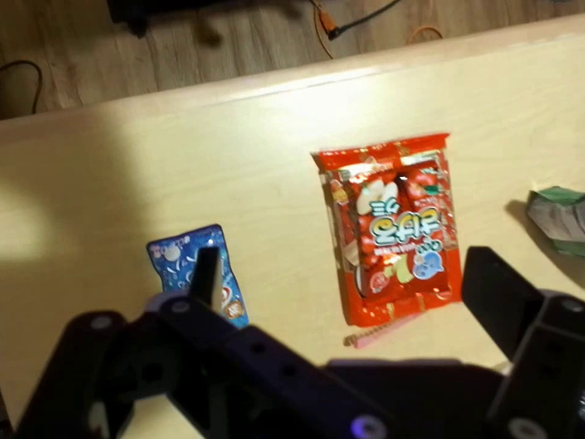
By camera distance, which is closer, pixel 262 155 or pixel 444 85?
pixel 262 155

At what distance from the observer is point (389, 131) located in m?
0.513

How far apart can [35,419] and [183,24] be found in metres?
1.270

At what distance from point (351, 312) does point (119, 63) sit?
99.1 centimetres

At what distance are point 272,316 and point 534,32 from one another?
0.447m

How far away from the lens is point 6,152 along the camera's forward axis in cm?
43.8

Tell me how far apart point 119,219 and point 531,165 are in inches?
18.85

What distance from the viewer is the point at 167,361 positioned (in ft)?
0.370

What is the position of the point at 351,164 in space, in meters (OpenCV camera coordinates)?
(0.063, -0.059, 0.489)

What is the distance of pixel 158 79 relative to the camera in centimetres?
119.2

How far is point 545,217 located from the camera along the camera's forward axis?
53.1 cm

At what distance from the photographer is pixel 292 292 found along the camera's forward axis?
0.511m

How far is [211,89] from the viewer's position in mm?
474

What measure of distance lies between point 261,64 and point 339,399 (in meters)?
1.252

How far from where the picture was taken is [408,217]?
491 millimetres

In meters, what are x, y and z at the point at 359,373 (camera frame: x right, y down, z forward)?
(0.014, 0.033, 0.096)

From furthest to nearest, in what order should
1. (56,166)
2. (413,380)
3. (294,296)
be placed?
(294,296)
(56,166)
(413,380)

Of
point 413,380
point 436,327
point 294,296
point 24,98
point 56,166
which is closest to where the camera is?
point 413,380

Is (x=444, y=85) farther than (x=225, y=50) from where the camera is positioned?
No

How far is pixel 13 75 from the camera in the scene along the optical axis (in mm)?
1122

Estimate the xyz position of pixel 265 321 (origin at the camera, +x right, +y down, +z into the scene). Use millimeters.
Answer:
(-31, 116, 508)

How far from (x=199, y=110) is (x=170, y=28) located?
847 mm
